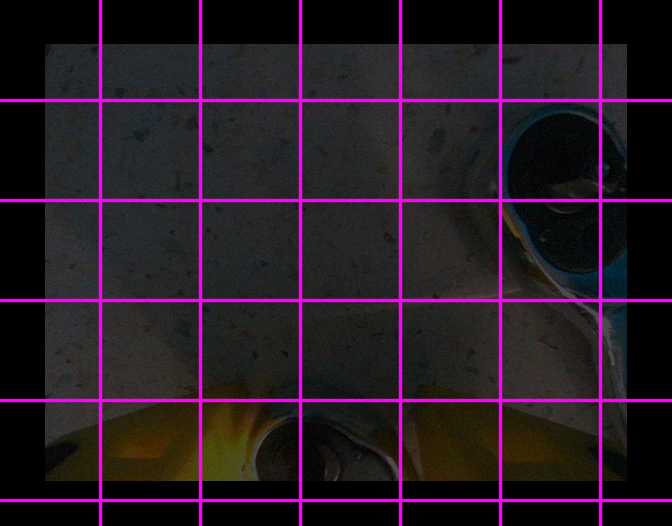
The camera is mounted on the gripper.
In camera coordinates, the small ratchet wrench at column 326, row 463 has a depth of 3.4 inches.
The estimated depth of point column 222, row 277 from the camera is 3.4 inches.
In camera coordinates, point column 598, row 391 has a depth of 3.7 inches.
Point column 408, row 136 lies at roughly 3.2 inches from the camera.
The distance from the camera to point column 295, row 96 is 3.1 inches.
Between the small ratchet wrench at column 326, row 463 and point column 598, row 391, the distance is 2.7 inches.
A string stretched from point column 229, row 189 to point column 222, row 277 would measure 0.8 inches.
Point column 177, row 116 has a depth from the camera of 3.1 inches.
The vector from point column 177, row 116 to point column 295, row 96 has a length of 1.0 inches.
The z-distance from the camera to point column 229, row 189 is 3.3 inches.
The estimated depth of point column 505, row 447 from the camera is 2.8 inches.
